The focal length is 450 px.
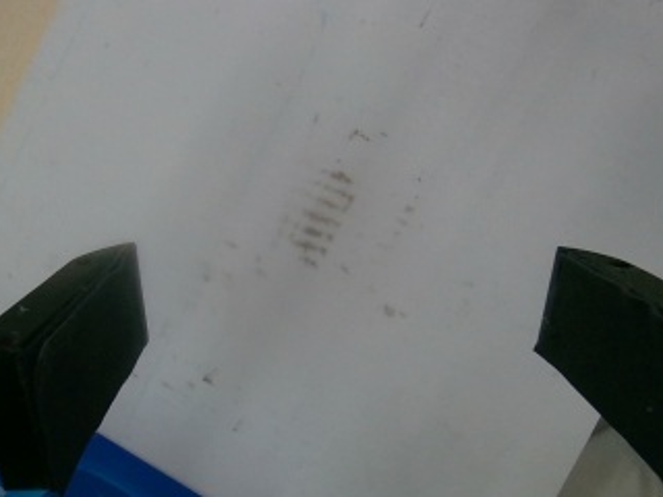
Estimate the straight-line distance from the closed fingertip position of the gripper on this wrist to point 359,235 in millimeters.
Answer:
217

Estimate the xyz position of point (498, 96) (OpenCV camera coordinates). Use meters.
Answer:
(0.118, -0.108, 0.329)

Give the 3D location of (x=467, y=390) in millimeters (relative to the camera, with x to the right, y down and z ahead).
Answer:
(95, 101, 326)

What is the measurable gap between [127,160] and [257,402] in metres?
0.209

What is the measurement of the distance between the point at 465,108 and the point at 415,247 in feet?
0.346

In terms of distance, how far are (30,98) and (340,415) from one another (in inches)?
13.55

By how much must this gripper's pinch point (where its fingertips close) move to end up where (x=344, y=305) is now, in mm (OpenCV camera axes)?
(8, 34, 215)

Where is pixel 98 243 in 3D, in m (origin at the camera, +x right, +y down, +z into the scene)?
(-0.180, -0.004, 0.334)

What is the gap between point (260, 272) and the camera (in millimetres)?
331

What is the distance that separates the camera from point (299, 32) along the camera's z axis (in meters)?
0.334

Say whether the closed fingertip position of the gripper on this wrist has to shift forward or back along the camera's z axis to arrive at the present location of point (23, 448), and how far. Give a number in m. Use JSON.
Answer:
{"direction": "back", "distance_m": 0.054}

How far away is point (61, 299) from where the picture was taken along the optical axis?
0.069m

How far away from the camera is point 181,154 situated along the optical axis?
334 mm

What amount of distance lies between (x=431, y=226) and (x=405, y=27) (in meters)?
0.146

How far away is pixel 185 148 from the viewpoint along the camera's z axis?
0.334 metres

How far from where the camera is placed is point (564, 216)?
0.327m

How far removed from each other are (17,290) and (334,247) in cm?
25.2

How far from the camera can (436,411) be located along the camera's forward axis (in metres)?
0.326

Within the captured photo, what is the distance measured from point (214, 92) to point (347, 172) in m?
0.118

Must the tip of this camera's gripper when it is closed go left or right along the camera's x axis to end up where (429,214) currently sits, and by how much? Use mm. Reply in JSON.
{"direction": "right", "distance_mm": 69}

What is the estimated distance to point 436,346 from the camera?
0.327 meters

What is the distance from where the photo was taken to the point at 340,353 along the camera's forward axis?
328 mm
